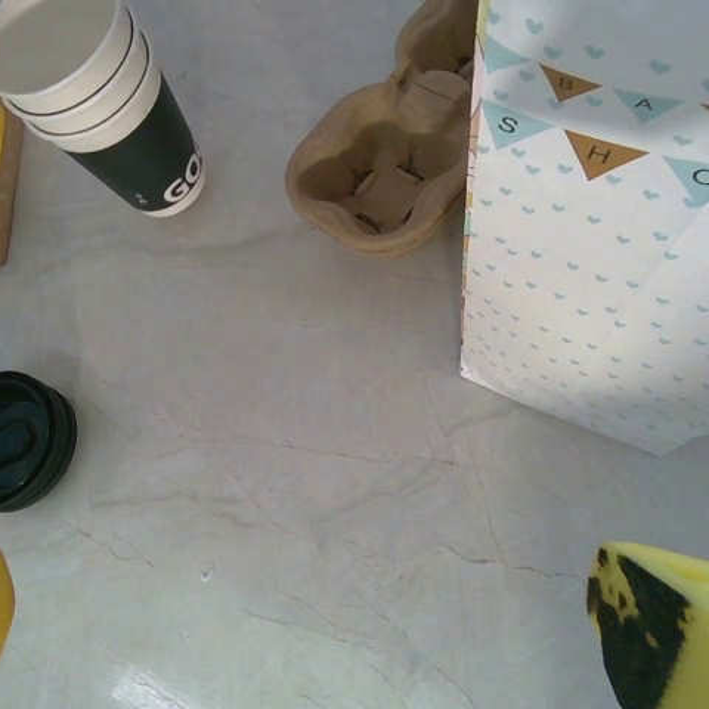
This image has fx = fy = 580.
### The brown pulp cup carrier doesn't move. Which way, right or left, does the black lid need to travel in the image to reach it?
right

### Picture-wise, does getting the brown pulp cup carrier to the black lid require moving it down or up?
down

